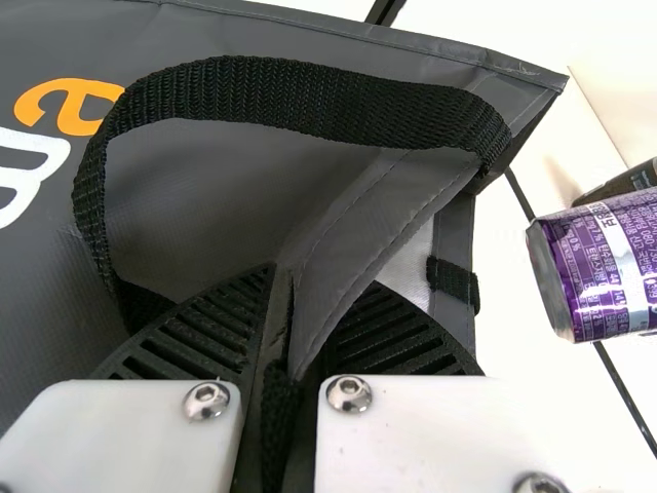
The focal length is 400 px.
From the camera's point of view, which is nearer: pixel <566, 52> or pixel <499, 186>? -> Going with pixel <499, 186>.
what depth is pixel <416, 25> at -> Somewhere near 48.3 centimetres.
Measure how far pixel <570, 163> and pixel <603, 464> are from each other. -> Just about 43.1 centimetres.
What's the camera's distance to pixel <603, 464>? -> Its depth is about 44.8 centimetres.
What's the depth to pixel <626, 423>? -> Estimated at 48.4 centimetres.
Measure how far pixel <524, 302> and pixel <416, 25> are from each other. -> roughly 36.3 centimetres
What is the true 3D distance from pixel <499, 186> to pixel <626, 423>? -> About 33.1 centimetres apart.
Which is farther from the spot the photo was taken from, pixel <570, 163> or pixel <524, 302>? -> The more distant is pixel <570, 163>.
